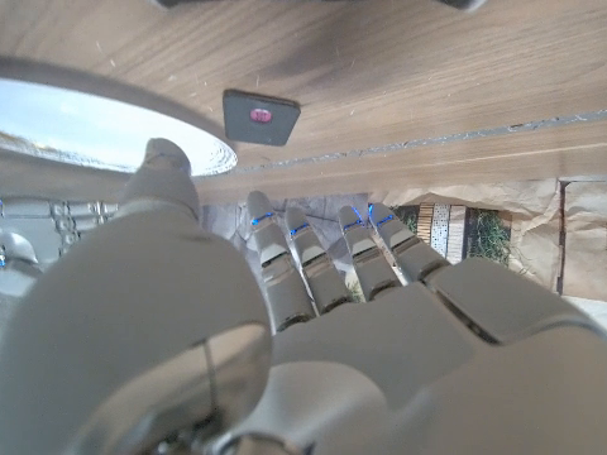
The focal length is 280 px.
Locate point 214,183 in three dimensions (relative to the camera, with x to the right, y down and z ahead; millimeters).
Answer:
(-175, -80, 597)

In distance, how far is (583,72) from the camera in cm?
17.6

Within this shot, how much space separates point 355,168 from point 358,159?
0.05 meters

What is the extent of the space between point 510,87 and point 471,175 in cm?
27.7

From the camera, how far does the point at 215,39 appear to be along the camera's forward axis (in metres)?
0.18

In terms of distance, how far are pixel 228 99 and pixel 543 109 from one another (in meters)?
0.27

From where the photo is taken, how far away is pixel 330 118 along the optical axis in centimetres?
27.2

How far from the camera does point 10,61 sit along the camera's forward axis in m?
0.22

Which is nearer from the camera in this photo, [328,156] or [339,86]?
[339,86]

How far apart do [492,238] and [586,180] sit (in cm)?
16.2

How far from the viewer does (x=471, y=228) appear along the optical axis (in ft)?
1.64

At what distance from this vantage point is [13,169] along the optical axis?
0.54 m

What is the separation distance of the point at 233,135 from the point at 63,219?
324 mm

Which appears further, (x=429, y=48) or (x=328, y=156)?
(x=328, y=156)

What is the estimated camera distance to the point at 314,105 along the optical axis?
252 mm

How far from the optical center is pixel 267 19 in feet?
0.53

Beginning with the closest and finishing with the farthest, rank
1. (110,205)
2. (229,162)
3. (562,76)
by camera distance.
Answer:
(562,76)
(229,162)
(110,205)

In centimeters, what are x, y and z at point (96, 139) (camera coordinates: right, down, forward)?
(-23.7, -9.3, 36.2)

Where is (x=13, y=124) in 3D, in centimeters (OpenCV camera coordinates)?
(-29.3, -9.6, 32.9)

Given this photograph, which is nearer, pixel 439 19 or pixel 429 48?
pixel 439 19

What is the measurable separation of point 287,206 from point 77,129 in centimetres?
48.0

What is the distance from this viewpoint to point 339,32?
0.16m

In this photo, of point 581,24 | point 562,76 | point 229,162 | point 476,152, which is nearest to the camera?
point 581,24
